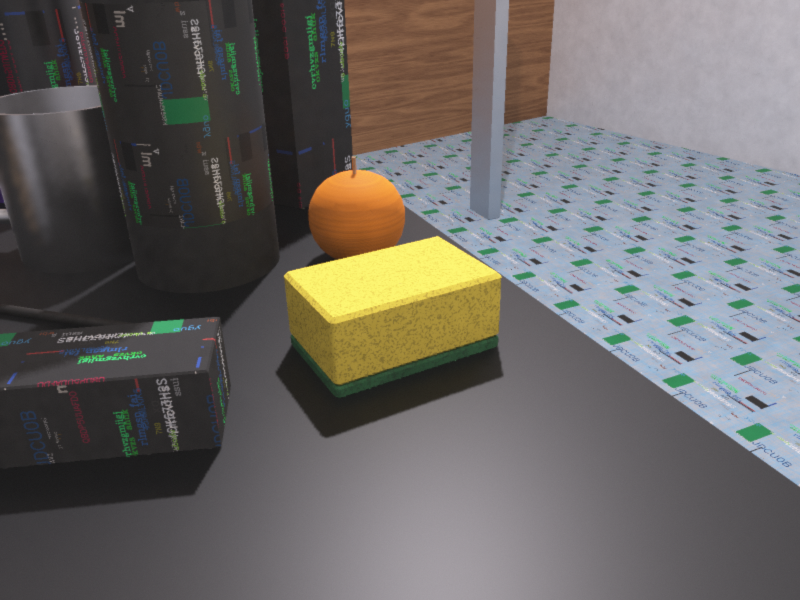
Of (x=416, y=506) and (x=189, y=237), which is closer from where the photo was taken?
(x=416, y=506)

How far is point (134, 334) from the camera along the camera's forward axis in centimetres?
29.1

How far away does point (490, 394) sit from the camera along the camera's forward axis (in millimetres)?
311

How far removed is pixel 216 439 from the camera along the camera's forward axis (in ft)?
0.917

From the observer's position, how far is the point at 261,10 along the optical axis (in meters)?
0.476

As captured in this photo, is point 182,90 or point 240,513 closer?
point 240,513

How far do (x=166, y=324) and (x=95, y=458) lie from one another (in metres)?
0.060

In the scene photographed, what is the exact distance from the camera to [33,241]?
0.431 meters

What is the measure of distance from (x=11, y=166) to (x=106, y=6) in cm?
12.6

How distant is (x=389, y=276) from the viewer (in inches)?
12.91

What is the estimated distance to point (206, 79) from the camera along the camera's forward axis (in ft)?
1.184

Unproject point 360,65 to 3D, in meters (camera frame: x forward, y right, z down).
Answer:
(3.595, -0.201, -1.195)

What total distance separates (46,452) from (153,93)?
18.4 cm

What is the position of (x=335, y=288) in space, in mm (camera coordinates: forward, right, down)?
(318, -29, -5)

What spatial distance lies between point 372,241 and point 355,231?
0.040 feet

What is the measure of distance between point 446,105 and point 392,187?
146.91 inches

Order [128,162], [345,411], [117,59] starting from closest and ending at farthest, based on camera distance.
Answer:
[345,411]
[117,59]
[128,162]

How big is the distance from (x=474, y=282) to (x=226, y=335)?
133 millimetres

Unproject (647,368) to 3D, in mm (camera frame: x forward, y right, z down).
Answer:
(1860, 653, 181)

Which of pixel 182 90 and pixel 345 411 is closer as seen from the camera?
pixel 345 411

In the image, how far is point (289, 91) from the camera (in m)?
0.491

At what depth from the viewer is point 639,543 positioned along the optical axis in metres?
0.233

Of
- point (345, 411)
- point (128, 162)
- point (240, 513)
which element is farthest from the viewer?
point (128, 162)
